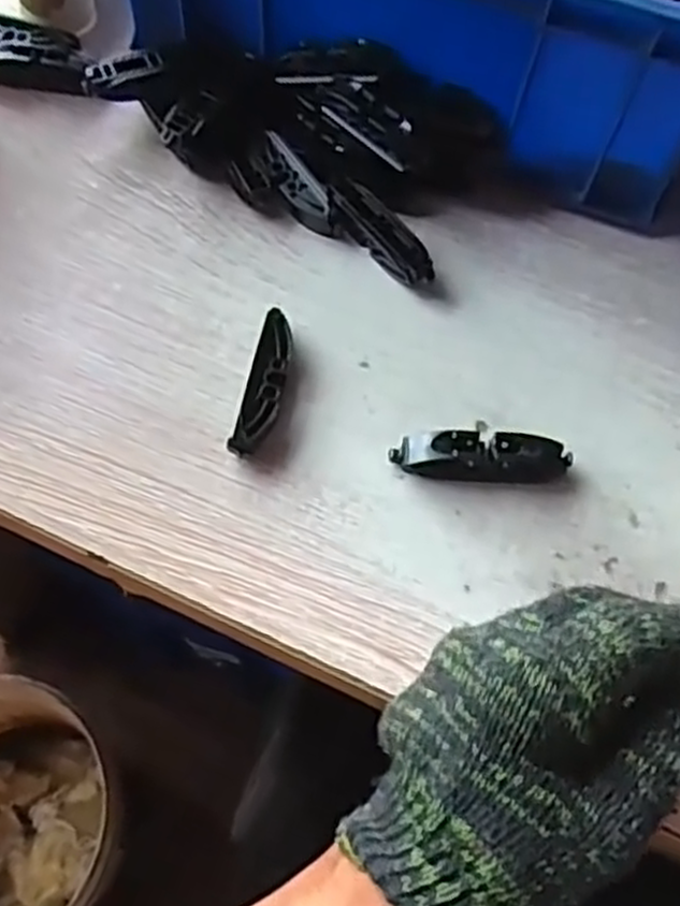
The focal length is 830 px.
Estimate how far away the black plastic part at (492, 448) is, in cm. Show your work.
Opposite edges: (389, 450), (572, 461)
Physical span ≈ 8.6 cm
Apparent span = √((572 - 389)² + (461 - 450)²) = 183 px
Depth = focal length · physical span / apparent span = 830 · 8.6 / 183 = 39.0 cm
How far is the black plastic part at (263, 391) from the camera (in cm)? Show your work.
Opposite edges: (283, 313), (239, 456)
Physical span ≈ 7.2 cm
Apparent span = √((283 - 239)² + (456 - 313)²) = 150 px
Depth = focal length · physical span / apparent span = 830 · 7.2 / 150 = 39.8 cm
